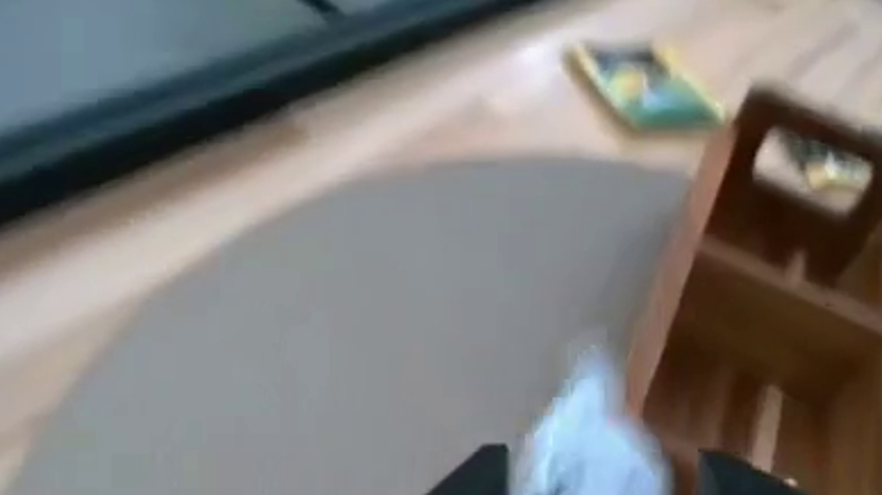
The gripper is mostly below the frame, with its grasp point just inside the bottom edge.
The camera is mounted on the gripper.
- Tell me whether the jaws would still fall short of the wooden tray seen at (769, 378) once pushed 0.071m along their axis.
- Yes
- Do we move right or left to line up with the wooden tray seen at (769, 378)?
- That's right.
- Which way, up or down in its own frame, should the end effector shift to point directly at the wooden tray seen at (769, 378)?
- It's down.
